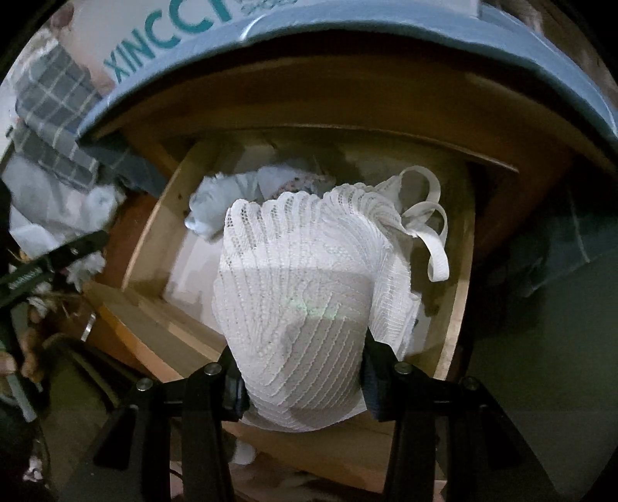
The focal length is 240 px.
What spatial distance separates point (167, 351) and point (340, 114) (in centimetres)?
19.9

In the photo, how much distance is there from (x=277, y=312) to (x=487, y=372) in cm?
32.7

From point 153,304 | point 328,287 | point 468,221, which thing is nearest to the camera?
point 328,287

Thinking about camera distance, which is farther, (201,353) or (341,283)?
(201,353)

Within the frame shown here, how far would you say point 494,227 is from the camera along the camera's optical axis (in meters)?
0.154

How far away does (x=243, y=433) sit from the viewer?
0.332 ft

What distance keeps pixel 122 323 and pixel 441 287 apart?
287mm

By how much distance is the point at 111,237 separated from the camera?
2.640 feet

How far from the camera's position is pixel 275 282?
0.080 meters

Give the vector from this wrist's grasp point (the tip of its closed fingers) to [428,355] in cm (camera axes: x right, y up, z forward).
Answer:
(10.1, -4.3, 4.3)

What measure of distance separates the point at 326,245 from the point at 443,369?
0.421 feet

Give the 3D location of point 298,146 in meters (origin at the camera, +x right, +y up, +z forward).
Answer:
(-0.014, 0.167, 0.315)

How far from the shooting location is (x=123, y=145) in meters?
0.225

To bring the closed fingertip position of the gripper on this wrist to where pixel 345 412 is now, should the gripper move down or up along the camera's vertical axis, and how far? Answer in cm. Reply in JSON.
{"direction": "down", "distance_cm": 2.9}

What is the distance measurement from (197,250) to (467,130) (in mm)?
325

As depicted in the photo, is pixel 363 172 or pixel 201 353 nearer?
pixel 201 353

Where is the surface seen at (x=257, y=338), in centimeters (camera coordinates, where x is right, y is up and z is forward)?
(-1.7, -2.6, 7.6)

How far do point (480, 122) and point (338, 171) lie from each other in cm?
21.7

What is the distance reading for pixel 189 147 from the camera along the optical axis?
29.1 cm

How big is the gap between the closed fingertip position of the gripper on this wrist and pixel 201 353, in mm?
112

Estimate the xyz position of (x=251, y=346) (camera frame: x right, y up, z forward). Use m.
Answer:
(-0.019, -0.029, 0.076)

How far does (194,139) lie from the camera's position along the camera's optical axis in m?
0.293

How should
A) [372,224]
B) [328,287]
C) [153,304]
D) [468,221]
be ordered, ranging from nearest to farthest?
[328,287]
[372,224]
[468,221]
[153,304]

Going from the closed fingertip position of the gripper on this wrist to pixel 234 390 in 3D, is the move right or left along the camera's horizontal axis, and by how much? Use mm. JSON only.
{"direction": "left", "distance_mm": 27}

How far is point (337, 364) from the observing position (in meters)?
0.079

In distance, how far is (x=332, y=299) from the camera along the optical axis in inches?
3.16

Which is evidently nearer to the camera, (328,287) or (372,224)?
(328,287)
